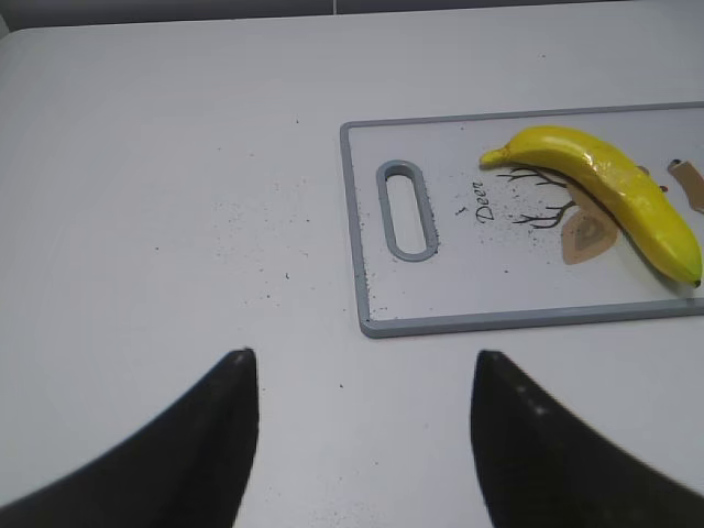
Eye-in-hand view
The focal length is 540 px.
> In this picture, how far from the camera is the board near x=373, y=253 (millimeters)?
415 millimeters, roughly.
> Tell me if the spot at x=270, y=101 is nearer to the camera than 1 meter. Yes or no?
Yes.
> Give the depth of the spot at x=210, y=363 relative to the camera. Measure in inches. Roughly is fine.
It's about 14 inches away.
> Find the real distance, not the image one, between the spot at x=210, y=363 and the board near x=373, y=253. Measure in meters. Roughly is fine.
About 0.14 meters, straight-line.
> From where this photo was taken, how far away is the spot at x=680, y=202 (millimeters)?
I'd say 446 millimeters.
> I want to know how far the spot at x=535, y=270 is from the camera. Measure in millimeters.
403 millimeters, roughly.
